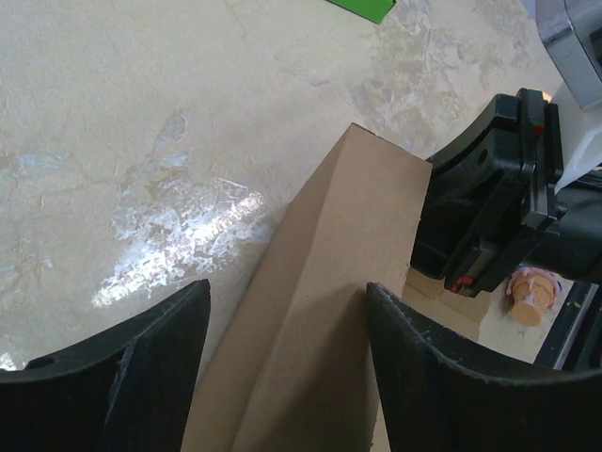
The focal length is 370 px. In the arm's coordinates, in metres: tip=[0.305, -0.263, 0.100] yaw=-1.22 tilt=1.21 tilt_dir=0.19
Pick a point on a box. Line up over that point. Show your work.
Box: at (287, 385)
Where the gripper would land: (286, 289)
Gap right in the image ≈ -0.003 m
Gap up in the image ≈ -0.035 m
Image right, in the arm's axes = (cos(yaw), sin(yaw)) = (cos(-1.22), sin(-1.22)) = (0.344, -0.939)
Image up, in the arm's axes = (-sin(yaw), cos(yaw)) = (0.939, 0.344)
Move = gap right × image right + gap up × image up = -0.003 × (0.344, -0.939) + (-0.035) × (0.939, 0.344) = (-0.034, -0.009) m
New position = tip + move = (0.305, -0.263) + (-0.034, -0.009) = (0.271, -0.272) m
Distance to move = √((-0.034)² + (-0.009)²) = 0.035 m
Lined up to begin with (within 0.02 m)? 0.035 ≥ 0.02, so no
